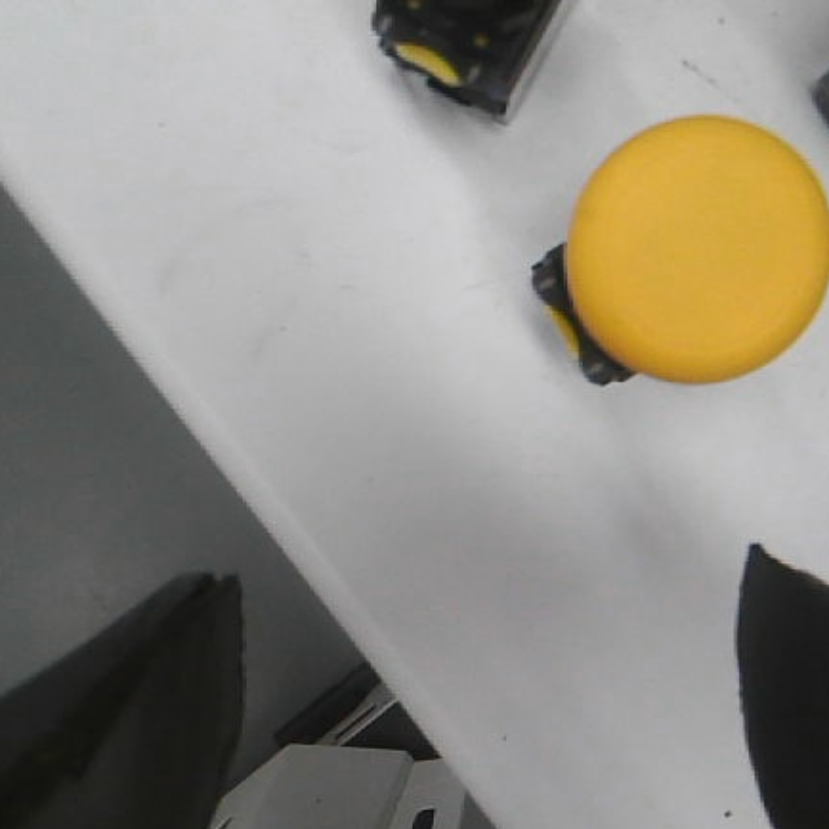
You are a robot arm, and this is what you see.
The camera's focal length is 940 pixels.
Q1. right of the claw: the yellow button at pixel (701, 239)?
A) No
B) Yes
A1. B

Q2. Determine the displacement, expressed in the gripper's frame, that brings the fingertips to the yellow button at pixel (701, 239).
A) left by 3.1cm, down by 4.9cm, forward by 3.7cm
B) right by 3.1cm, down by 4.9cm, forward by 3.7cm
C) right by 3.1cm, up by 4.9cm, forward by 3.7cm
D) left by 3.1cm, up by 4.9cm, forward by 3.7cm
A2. C

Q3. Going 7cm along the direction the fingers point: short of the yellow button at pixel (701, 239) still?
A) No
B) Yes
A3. A

